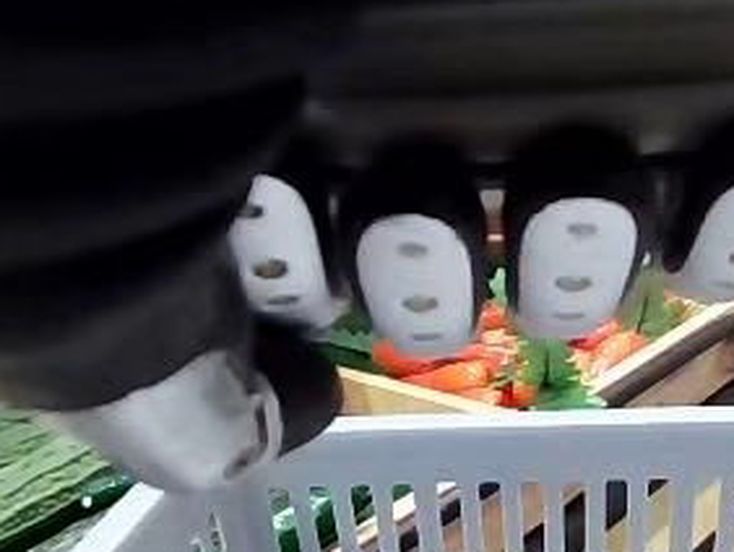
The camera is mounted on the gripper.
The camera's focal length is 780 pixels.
**Question:** Camera-to-pixel [553, 58] range, in centimetres? Digits only.
**Answer:** 7.3

**Question:** Report the depth value at pixel [506, 100]. (in centimetres) Digits only.
**Answer:** 7.7

**Question:** For this image, is pixel [693, 58] less than 3.7 centimetres away from the camera?
**Answer:** nope

**Question:** Can you tell how far pixel [383, 134] is from the camera, in centimetres? Digits only.
**Answer:** 8.1

**Question:** Camera distance of pixel [357, 256], in centimetres? Digits only.
**Answer:** 8.2

**Question:** Give me the depth of pixel [149, 326]. (in centimetres) Digits only.
**Answer:** 6.9

**Question:** How far away from the viewer does pixel [711, 92] sit, in centimetres? Digits only.
**Answer:** 7.3

